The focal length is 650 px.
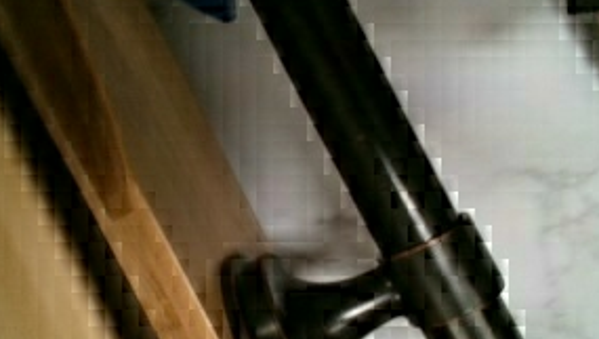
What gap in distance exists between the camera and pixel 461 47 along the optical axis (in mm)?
238

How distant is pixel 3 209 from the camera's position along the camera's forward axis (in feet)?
0.40

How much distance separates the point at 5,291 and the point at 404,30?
16.8 cm

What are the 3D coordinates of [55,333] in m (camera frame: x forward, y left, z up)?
(0.123, 0.047, -0.031)

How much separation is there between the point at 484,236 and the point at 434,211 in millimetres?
104

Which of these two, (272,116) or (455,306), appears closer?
(455,306)

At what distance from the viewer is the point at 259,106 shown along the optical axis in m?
0.25

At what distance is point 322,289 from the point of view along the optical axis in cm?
15.9

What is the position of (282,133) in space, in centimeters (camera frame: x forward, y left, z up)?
(24.7, 0.6, 1.4)

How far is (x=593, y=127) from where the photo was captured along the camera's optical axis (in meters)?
0.23

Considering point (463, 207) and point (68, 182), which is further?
point (463, 207)

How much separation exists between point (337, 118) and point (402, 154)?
0.02m

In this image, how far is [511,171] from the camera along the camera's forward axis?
0.24 m

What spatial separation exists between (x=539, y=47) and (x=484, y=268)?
0.12 metres

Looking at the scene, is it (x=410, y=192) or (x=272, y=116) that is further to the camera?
(x=272, y=116)

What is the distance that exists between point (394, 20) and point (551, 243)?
99 millimetres

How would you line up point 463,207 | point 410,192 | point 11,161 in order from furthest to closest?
point 463,207 > point 410,192 > point 11,161

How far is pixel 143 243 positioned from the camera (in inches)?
5.28

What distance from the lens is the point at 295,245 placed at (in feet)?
0.82

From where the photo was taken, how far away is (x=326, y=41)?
0.14 metres

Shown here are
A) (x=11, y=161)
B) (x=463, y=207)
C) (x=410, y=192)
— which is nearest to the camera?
(x=11, y=161)

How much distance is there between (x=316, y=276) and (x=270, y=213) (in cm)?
3.0

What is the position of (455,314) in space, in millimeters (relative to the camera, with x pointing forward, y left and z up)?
(146, -35, -33)
